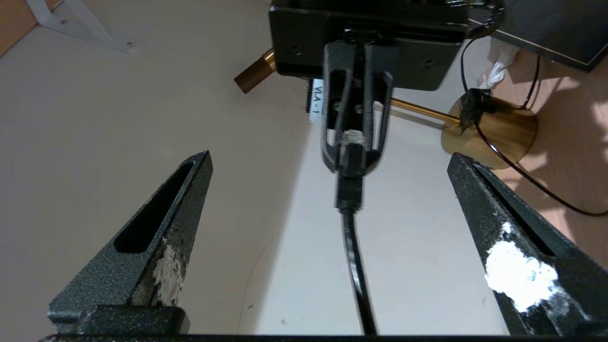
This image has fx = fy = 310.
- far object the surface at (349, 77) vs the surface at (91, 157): surface at (91, 157)
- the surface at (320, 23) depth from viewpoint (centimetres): 19
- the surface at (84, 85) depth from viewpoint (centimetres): 55
